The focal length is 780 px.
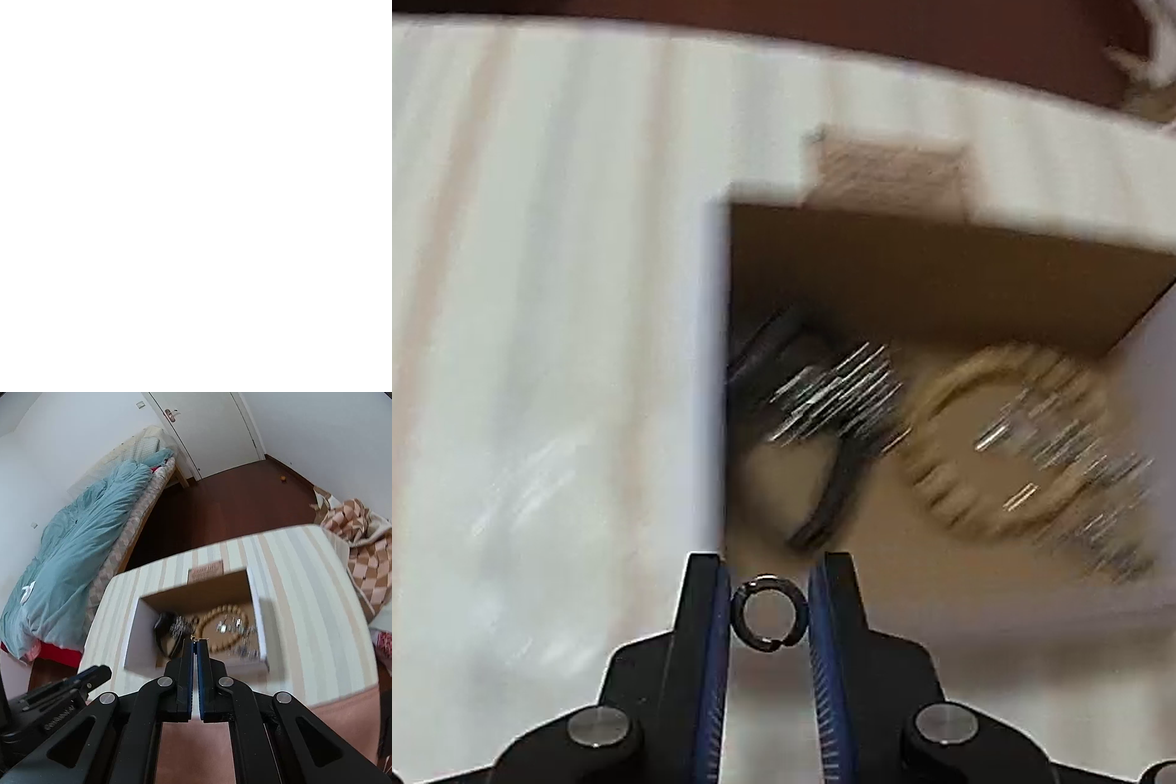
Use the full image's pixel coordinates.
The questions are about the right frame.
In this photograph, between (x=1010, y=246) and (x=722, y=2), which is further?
(x=722, y=2)

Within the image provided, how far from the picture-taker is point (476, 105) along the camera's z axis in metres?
0.308

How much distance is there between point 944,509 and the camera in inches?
10.04

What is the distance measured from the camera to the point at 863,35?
1.094 m

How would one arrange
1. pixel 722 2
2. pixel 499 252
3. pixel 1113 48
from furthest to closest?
pixel 1113 48 > pixel 722 2 > pixel 499 252

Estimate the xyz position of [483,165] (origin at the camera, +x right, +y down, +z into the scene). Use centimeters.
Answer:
(-12.4, -9.3, 29.4)

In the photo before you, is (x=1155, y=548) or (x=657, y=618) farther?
(x=1155, y=548)

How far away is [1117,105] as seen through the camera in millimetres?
1145

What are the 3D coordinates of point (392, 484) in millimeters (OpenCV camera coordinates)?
(-127, 31, 228)

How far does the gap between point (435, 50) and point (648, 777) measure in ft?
1.168

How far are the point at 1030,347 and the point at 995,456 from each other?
5.0 cm

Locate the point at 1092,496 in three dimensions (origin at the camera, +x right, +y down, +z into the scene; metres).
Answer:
(0.114, 0.039, 0.269)

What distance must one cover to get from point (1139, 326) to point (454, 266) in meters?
0.263

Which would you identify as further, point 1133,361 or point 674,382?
point 1133,361

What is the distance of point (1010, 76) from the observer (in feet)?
3.669

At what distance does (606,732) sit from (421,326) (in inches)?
8.68

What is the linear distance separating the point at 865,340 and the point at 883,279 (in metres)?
0.033

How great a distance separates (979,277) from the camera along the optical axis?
0.834 ft

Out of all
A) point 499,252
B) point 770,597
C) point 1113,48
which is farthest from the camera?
point 1113,48

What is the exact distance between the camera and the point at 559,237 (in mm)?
284

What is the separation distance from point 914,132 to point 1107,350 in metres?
0.135

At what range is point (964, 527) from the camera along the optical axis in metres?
0.255

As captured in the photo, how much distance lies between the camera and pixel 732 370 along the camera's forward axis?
0.234 meters
